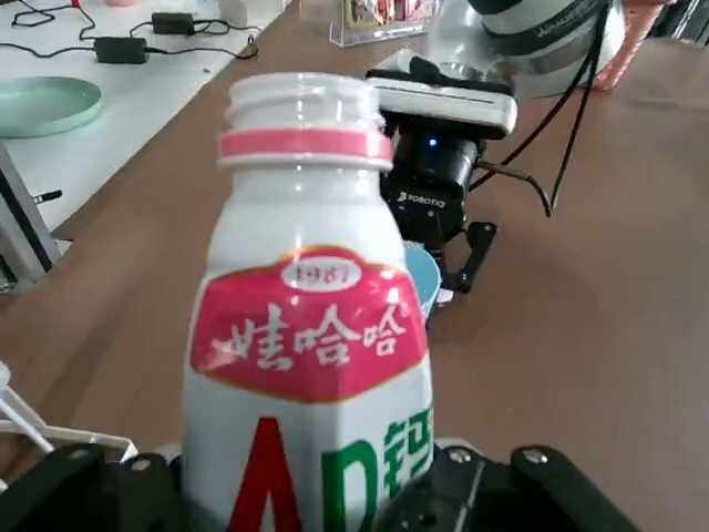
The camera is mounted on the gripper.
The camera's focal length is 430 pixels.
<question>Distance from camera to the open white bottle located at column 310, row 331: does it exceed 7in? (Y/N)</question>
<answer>N</answer>
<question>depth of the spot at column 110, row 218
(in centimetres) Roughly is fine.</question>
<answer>About 45cm</answer>
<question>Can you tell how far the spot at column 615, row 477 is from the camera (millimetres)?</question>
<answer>About 296mm</answer>
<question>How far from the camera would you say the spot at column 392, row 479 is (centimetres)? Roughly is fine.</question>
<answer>About 9cm</answer>
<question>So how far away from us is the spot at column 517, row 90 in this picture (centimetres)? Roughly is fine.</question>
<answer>About 38cm</answer>
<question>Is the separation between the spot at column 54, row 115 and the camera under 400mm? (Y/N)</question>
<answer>N</answer>
